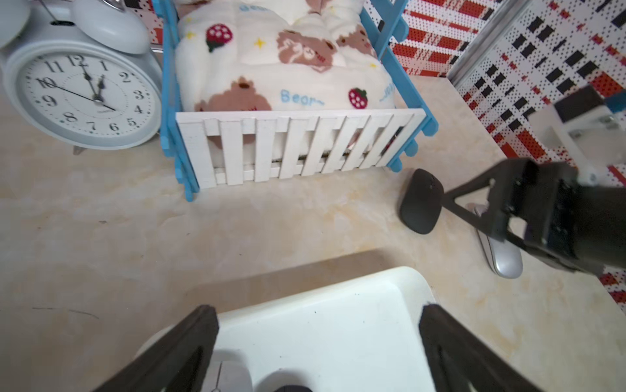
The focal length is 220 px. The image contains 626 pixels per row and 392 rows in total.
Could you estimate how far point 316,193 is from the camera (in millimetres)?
305

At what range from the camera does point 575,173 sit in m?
0.17

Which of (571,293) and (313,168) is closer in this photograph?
(313,168)

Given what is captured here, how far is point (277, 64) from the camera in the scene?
26.0 centimetres

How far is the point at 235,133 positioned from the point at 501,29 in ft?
2.26

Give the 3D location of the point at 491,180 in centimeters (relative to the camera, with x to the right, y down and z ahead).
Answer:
(16.3, -1.1, 20.3)

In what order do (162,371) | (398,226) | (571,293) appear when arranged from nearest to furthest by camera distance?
(162,371), (398,226), (571,293)

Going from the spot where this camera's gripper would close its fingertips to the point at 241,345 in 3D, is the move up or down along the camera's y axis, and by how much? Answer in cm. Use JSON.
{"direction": "down", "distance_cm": 8.0}

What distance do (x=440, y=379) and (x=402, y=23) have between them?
35.9cm

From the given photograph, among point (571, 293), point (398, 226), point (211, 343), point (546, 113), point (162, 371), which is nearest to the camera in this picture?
point (162, 371)

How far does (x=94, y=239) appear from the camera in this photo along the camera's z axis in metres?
0.21

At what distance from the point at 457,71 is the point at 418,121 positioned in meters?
0.49

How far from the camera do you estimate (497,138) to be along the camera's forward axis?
1.896ft

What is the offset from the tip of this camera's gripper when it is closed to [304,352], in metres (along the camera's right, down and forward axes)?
(-0.011, 0.094, 0.118)

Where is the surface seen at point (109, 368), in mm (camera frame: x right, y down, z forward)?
(-164, 130, 174)

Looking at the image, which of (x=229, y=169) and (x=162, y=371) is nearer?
(x=162, y=371)

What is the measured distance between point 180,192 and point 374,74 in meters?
0.29

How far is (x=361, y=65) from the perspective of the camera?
11.94 inches

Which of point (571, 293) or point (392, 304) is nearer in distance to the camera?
point (392, 304)

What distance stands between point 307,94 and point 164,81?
14.1cm

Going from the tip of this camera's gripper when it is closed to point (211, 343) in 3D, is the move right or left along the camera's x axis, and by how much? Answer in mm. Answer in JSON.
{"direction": "left", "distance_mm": 45}

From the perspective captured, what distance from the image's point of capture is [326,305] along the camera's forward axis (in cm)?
23.9

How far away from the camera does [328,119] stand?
0.753ft

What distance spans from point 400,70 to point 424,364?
1.144ft

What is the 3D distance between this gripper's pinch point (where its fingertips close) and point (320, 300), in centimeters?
15.5

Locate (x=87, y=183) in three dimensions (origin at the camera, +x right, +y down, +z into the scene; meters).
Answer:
(-0.240, -0.010, 0.230)

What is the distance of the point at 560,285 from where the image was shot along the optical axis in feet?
1.17
